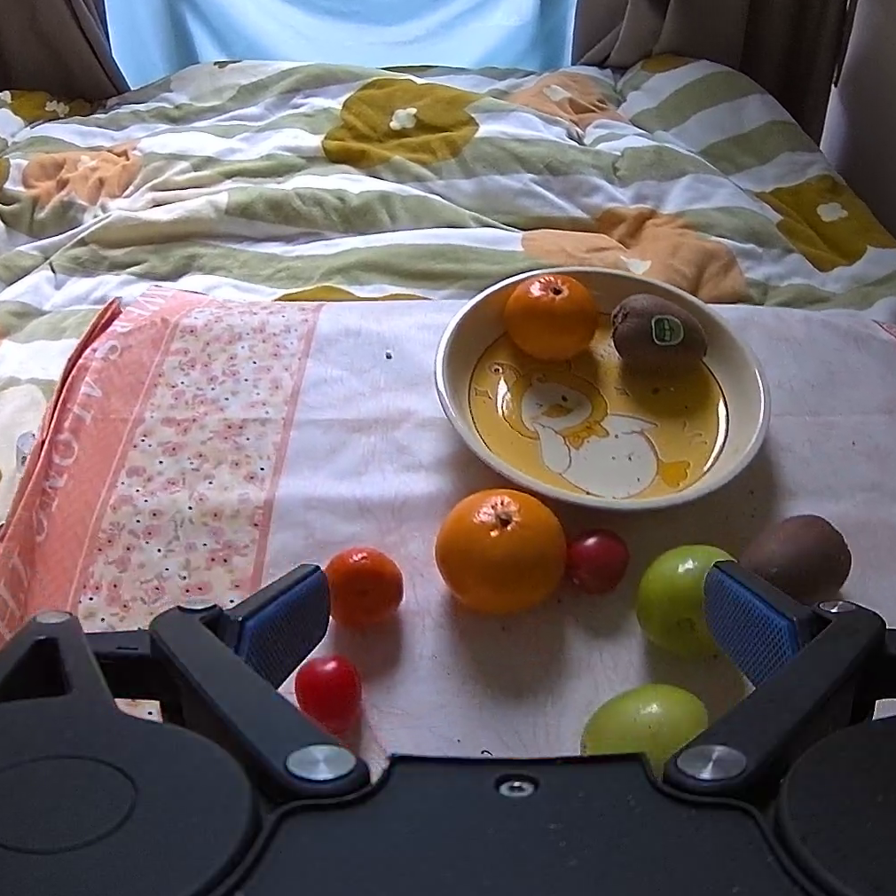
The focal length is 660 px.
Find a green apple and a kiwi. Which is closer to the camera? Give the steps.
Green apple: at (672, 585), depth ≈ 28.3 cm
Kiwi: at (652, 333), depth ≈ 39.3 cm
Compare the depths: 28.3 < 39.3
Closer to the camera: green apple
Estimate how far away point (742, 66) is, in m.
1.26
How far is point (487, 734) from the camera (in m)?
0.27
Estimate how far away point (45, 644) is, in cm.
7.7
